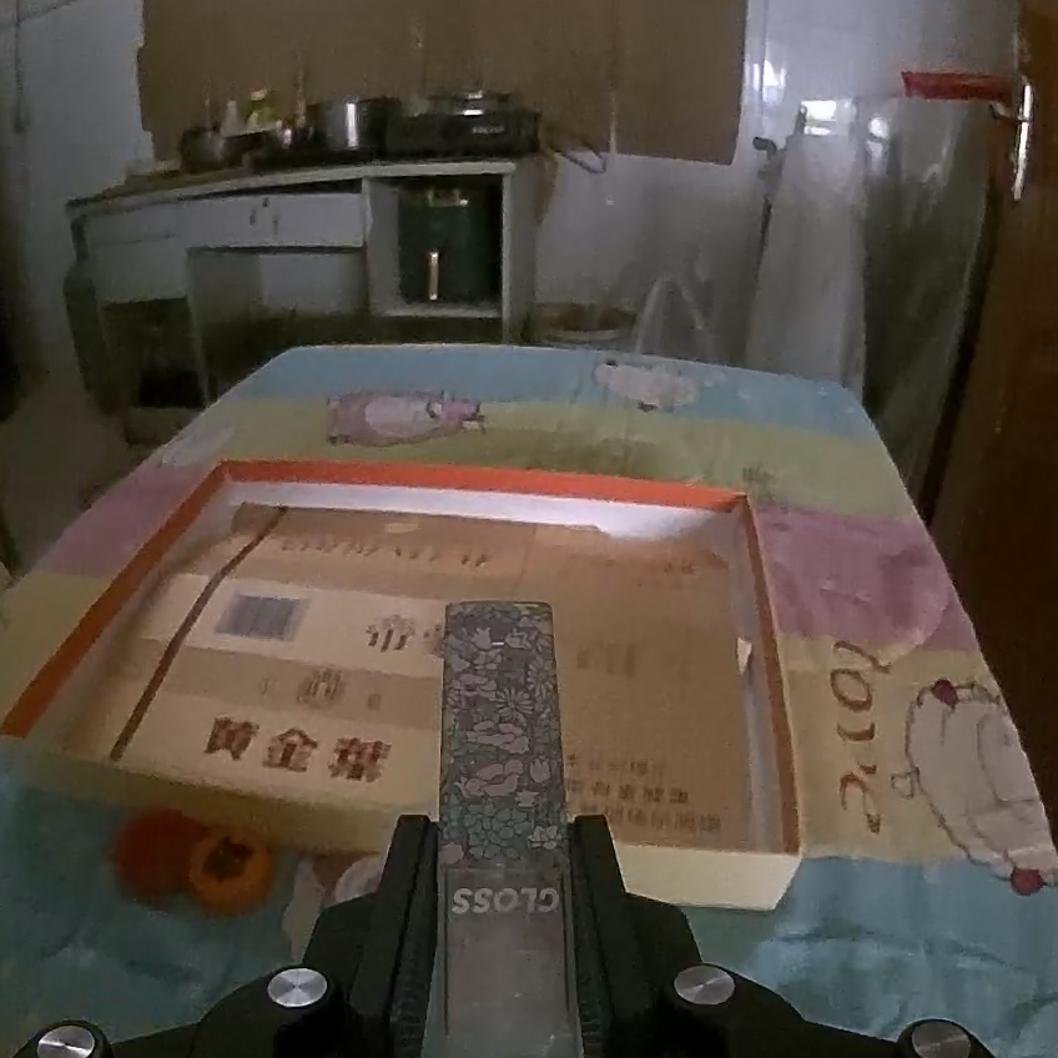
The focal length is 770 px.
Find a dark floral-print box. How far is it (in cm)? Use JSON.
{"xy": [500, 734], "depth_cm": 12.3}
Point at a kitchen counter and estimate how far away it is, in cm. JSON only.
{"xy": [273, 197], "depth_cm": 151.4}
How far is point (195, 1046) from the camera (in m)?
0.067
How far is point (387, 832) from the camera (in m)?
0.240
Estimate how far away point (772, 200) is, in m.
1.259
